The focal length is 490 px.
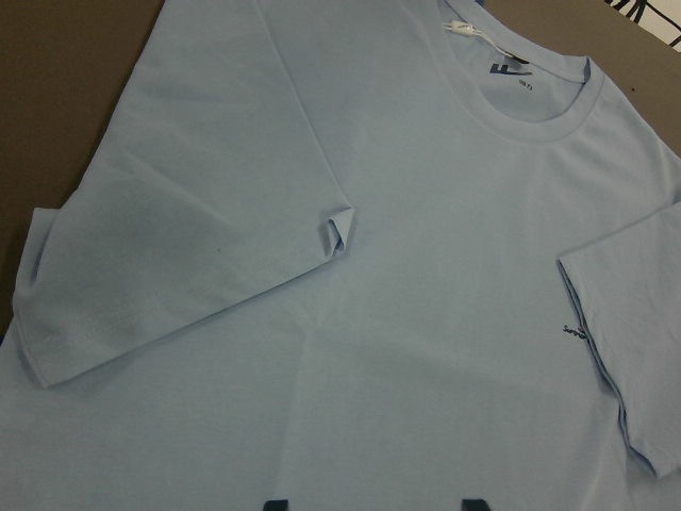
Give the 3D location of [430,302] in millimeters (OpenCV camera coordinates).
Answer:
(58, 29, 319)

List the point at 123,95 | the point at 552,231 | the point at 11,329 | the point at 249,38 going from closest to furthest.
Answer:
the point at 11,329 → the point at 123,95 → the point at 249,38 → the point at 552,231

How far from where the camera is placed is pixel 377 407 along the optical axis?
289mm

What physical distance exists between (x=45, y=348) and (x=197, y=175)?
0.112 metres

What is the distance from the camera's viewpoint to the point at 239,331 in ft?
0.860

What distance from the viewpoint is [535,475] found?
0.331 metres

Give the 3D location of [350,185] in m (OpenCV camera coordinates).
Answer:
(0.006, -0.045, 0.309)

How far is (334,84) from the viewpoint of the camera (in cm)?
31.7

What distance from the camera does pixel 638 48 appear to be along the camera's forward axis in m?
0.482

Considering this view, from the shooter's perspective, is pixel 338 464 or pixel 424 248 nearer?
pixel 338 464

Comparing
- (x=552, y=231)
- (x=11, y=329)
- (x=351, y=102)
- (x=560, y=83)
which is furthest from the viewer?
(x=560, y=83)

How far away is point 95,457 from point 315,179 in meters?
0.184

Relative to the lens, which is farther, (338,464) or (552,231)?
(552,231)

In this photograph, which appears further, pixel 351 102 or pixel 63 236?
pixel 351 102

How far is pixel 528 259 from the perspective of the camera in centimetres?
36.5

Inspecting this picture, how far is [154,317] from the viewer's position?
0.800ft

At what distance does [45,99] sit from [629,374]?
16.91 inches

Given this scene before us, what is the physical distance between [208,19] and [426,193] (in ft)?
0.561

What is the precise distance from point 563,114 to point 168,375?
365mm

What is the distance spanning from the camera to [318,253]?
0.290m

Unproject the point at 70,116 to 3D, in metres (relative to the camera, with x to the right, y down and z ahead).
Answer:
(-0.134, -0.071, 0.246)

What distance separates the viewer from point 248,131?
28.5 centimetres

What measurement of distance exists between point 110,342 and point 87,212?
0.064 metres
